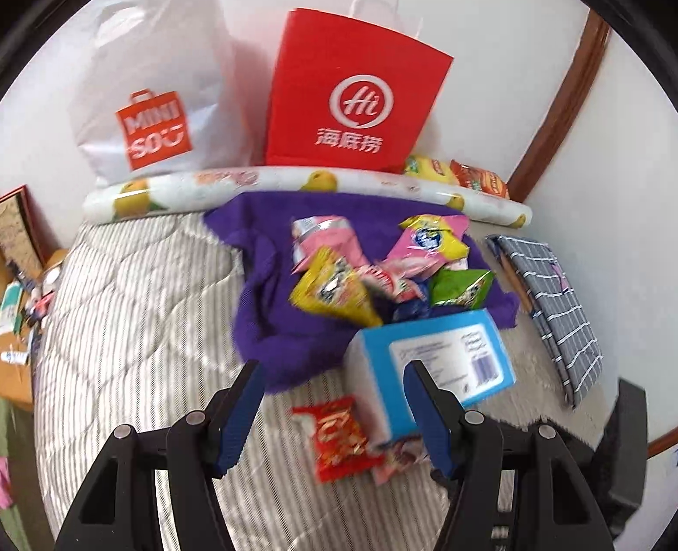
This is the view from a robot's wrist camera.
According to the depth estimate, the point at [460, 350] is 21.5 centimetres from the camera.
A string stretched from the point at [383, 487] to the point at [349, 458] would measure 5.0 centimetres.
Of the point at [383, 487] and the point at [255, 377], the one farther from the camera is the point at [383, 487].
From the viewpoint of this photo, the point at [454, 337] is 22.2 centimetres away.
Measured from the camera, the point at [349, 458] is 17.2 centimetres away.
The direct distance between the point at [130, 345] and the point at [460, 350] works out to 30.9 centimetres.
